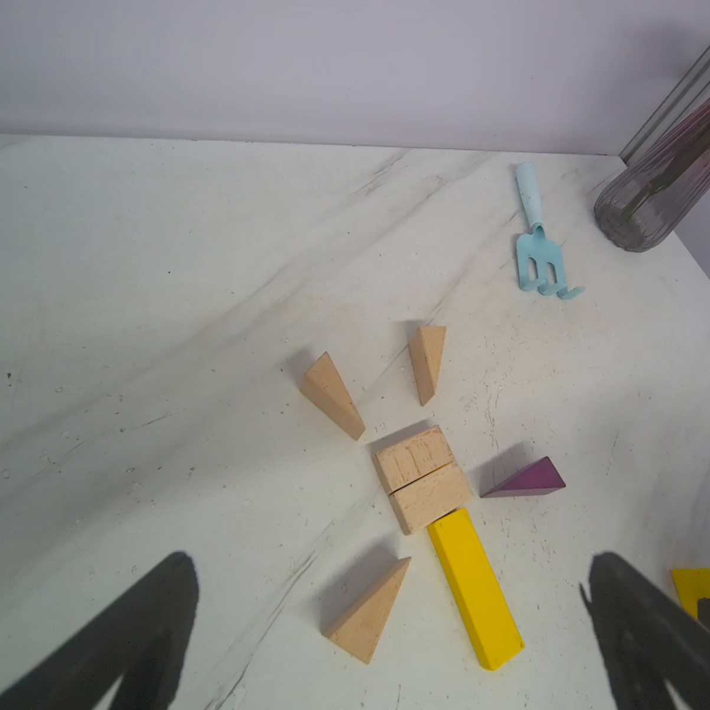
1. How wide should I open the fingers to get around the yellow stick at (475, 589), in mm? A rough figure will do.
33 mm.
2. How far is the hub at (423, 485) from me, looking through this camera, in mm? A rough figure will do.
300 mm.
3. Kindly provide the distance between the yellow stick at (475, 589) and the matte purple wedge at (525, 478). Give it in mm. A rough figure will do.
85 mm.
